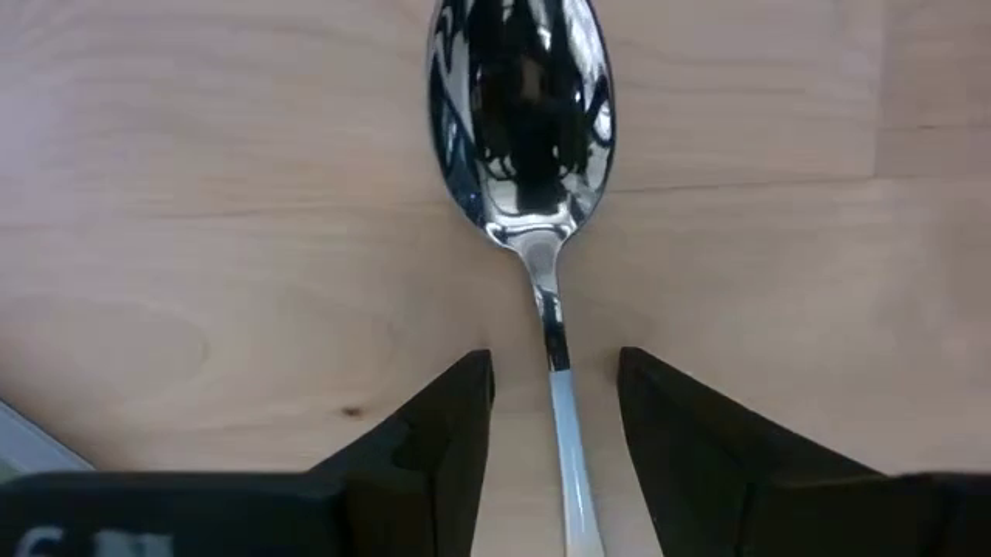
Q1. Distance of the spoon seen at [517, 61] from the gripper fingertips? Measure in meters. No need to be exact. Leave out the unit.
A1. 0.06

